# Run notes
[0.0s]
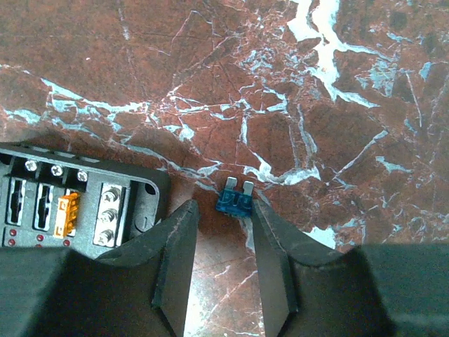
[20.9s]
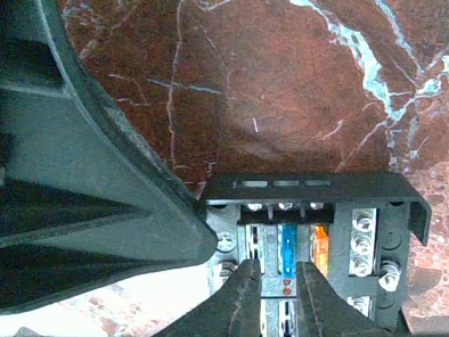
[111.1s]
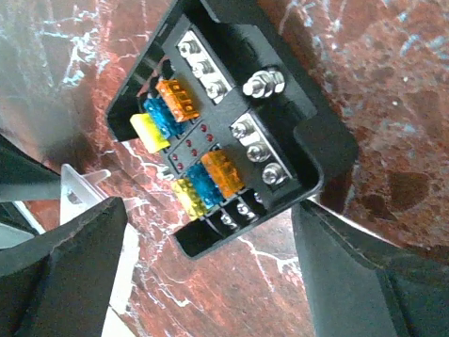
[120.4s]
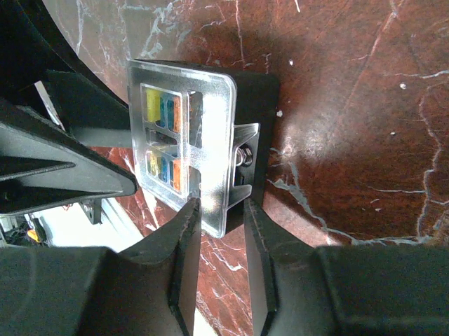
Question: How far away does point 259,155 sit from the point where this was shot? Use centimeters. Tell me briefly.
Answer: Its depth is about 14.0 centimeters.

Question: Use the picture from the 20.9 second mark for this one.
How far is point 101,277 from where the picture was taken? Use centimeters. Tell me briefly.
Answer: Roughly 14.4 centimeters from the viewpoint.

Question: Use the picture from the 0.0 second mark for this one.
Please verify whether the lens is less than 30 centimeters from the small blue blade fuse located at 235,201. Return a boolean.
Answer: True

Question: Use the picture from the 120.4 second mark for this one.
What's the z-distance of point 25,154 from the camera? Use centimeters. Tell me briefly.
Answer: Maybe 13.8 centimeters.

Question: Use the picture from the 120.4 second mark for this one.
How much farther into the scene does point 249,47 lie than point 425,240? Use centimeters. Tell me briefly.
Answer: 3.3 centimeters, approximately.

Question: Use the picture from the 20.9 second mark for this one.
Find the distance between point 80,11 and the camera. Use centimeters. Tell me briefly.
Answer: Depth: 17.9 centimeters.

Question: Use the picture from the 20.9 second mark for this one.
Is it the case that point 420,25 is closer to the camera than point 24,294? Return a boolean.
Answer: False

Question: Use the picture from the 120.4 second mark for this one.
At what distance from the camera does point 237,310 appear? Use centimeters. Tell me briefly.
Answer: Its depth is about 21.0 centimeters.

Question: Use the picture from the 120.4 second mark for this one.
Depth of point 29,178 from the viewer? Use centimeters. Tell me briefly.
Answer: Roughly 14.9 centimeters.

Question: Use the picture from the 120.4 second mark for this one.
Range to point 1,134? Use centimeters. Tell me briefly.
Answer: Roughly 12.8 centimeters from the viewpoint.

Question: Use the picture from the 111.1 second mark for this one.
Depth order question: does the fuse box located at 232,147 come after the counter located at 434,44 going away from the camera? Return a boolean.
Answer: True

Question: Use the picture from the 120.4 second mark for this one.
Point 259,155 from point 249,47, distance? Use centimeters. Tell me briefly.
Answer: approx 5.6 centimeters

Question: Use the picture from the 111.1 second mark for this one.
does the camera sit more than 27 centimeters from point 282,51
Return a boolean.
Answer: False

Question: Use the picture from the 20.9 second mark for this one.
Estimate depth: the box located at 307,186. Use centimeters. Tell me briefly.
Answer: It's roughly 16.7 centimeters from the lens.

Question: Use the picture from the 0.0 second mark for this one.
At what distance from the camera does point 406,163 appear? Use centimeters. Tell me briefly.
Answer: Looks like 15.2 centimeters.

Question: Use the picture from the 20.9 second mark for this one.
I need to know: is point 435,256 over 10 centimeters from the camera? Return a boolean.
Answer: True

